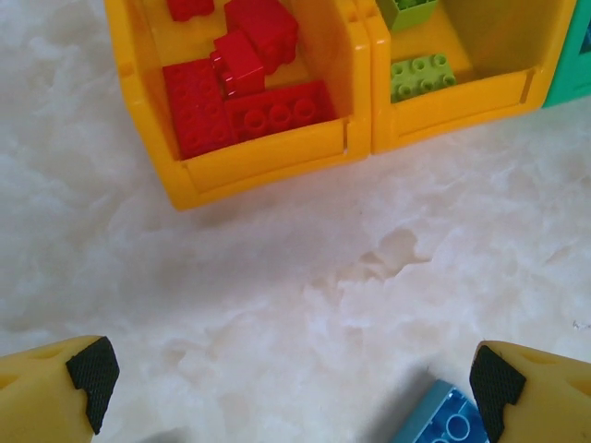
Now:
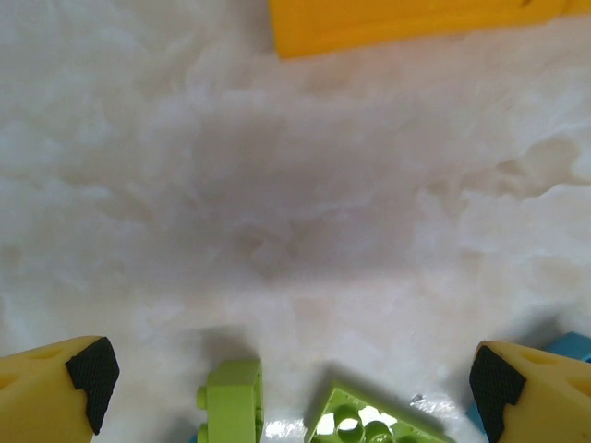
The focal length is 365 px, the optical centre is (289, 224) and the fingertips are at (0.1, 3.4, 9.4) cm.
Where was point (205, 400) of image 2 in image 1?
out of view
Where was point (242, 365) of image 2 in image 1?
out of view
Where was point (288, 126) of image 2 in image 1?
[195, 253]
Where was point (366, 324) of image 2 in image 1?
[281, 406]
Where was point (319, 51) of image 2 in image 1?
[207, 201]
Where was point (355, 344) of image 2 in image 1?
[275, 426]
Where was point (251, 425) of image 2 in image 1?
out of view
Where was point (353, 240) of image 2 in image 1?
[259, 336]
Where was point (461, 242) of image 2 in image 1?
[344, 322]
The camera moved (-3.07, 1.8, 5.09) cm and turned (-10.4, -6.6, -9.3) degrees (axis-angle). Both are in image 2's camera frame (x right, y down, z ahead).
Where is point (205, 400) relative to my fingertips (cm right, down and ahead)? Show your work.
In image 1: out of view, so can't triangulate
Estimated depth ~ 14.9 cm
Right of the camera = (x - centre x) * depth / focal length = (205 - 289) * 14.9 / 365 = -3.4 cm
Down from the camera = (y - centre y) * depth / focal length = (400 - 224) * 14.9 / 365 = 7.2 cm
Offset = (right, down, depth) - fingertips = (-3.4, 7.2, 14.9) - (0.1, 3.4, 9.4) = (-3.5, 3.8, 5.5) cm
Between the fingers? no
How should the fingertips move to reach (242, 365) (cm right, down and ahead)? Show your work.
In image 1: out of view, so can't triangulate
Estimated depth ~ 16.9 cm
Right of the camera = (x - centre x) * depth / focal length = (242 - 289) * 16.9 / 365 = -2.2 cm
Down from the camera = (y - centre y) * depth / focal length = (365 - 224) * 16.9 / 365 = 6.5 cm
Offset = (right, down, depth) - fingertips = (-2.2, 6.5, 16.9) - (0.1, 3.4, 9.4) = (-2.3, 3.1, 7.5) cm
Between the fingers? no
